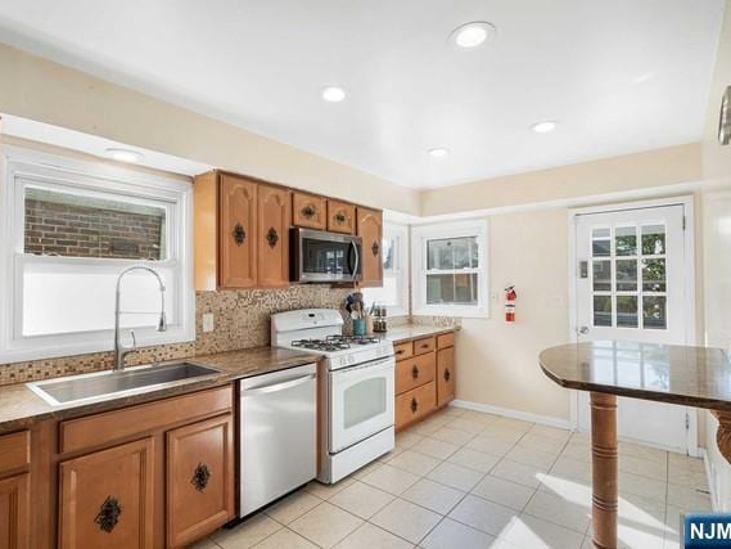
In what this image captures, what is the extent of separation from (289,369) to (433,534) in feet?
4.03

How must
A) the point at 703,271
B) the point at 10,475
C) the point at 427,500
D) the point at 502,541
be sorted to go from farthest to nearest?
the point at 703,271, the point at 427,500, the point at 502,541, the point at 10,475

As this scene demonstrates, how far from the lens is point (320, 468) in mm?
2693

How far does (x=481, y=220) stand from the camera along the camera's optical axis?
4.31 m

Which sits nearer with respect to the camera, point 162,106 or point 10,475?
point 10,475

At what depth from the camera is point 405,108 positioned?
2394mm

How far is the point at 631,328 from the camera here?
3.47m

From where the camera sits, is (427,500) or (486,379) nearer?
(427,500)

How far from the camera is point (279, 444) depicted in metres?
2.39

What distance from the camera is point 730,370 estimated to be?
1368mm

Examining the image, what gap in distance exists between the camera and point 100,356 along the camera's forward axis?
2225mm

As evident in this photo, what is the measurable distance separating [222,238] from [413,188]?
2418mm

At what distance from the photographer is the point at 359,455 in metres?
2.87

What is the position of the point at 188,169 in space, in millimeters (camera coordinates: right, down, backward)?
(-1147, -681, -2495)

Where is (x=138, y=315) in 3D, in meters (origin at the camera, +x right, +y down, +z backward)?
(-1.45, 0.26, -2.44)

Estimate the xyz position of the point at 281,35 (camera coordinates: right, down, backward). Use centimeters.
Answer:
(-36, -102, -167)

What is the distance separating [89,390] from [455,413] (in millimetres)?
3365

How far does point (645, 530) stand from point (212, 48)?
3.35 m

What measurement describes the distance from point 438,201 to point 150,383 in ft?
10.5

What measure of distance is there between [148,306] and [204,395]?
88 centimetres

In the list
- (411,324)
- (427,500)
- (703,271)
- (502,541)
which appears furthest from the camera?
(411,324)

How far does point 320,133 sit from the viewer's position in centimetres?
275

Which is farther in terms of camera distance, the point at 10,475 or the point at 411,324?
the point at 411,324
